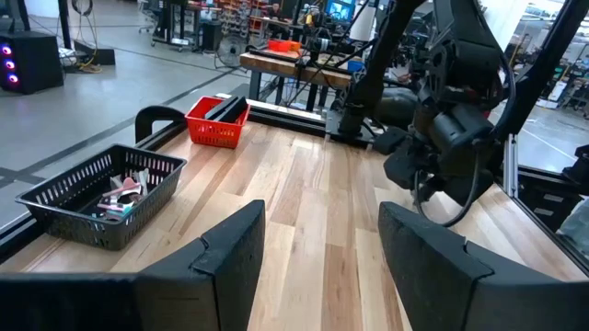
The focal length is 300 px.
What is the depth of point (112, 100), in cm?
287.0
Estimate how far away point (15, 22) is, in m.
2.876
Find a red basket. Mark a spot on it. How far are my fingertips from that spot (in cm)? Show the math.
Where the fingertips would meet: at (324, 220), depth ~ 11.0 cm
Red basket: at (215, 133), depth ~ 59.3 cm
Ahead = object depth - fingertip depth = 59.3 - 11.0 = 48.3 cm
Right of the fingertips ~ -17.0 cm
Down from the fingertips ~ -8.7 cm
Total distance = sqrt(ahead**2 + right**2 + down**2) = sqrt(48.3**2 + (-17.0)**2 + (-8.7)**2) = 51.9 cm
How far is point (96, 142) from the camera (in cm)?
214.6
